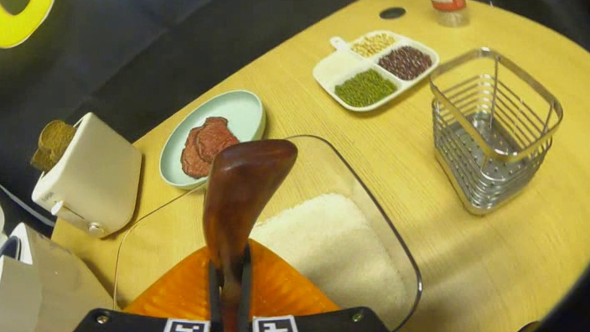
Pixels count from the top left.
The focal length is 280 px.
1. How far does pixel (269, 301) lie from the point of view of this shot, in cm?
About 9.4 cm.
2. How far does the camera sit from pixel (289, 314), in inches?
About 3.4 in.
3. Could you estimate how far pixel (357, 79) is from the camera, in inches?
About 13.4 in.
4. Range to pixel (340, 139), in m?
About 0.313 m.
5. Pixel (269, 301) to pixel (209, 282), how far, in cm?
About 2.8 cm.
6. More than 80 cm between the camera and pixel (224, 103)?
Nope.
